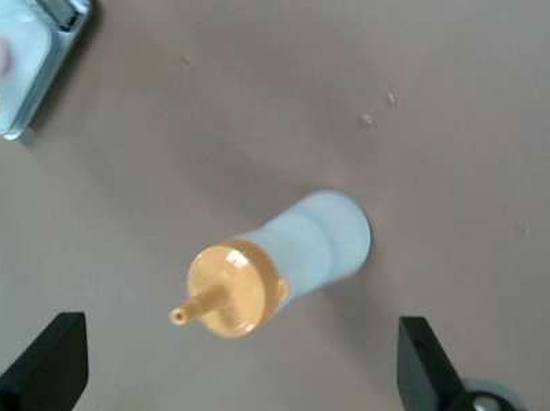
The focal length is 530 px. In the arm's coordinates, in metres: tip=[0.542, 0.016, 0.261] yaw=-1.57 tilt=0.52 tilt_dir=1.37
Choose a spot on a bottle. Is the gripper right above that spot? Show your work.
Bottle: pixel (243, 278)
Where the gripper would land: (440, 207)
Offset right in the image ≈ -0.072 m
Offset up in the image ≈ -0.022 m
Image right, in the arm's axes = (cos(yaw), sin(yaw)) = (cos(-1.57), sin(-1.57)) = (0.001, -1.000)
Image up, in the arm's axes = (-sin(yaw), cos(yaw)) = (1.000, 0.001)
Move = offset right * image right + offset up * image up = -0.072 * (0.001, -1.000) + (-0.022) * (1.000, 0.001) = (-0.022, 0.072) m
Goal = tip + move = (0.542, 0.016) + (-0.022, 0.072) = (0.520, 0.088) m
Distance to move = sqrt((-0.022)^2 + 0.072^2) = 0.075 m
Lined up (within 0.02 m)? 0.075 >= 0.02, so no
